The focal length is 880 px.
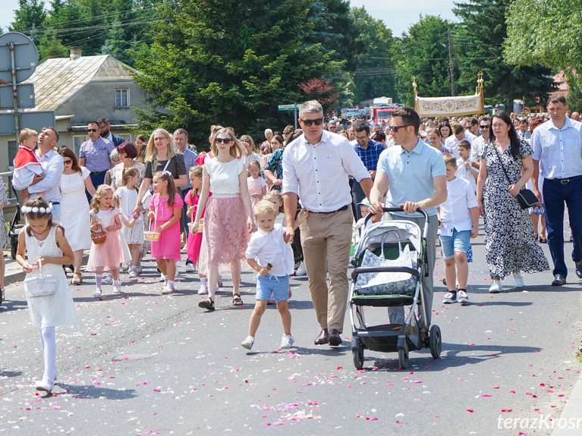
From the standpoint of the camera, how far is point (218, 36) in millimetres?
40552

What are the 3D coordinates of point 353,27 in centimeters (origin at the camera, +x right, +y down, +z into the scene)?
(545, -1668, 7691)

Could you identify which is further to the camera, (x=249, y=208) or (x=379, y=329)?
(x=249, y=208)

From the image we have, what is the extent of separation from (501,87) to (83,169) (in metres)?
64.7

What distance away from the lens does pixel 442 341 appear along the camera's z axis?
8000 mm

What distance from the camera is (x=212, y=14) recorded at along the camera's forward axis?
4118 cm

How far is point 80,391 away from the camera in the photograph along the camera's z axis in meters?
6.81

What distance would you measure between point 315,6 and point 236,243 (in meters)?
43.8

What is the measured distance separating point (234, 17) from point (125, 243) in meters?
29.6

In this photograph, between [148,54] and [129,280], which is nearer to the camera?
[129,280]

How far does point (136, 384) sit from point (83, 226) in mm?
5971

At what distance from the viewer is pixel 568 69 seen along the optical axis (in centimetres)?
4258

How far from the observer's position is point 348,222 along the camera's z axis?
26.0 ft

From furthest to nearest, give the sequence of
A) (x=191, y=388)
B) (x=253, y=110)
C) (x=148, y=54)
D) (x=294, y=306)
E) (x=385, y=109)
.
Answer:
(x=385, y=109), (x=148, y=54), (x=253, y=110), (x=294, y=306), (x=191, y=388)

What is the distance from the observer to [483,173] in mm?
10674

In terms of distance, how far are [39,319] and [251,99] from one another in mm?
32674

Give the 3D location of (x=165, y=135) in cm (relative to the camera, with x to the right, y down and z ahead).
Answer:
(-178, -118, 1250)

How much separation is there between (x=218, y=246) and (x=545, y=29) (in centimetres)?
2971

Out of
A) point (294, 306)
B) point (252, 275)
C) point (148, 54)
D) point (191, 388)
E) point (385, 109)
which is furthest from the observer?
point (385, 109)

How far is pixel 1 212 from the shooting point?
1201 centimetres

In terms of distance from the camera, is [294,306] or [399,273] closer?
[399,273]

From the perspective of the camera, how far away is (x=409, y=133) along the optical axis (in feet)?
25.1

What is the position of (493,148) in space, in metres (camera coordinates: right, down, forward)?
(2.42, -0.82, 10.47)
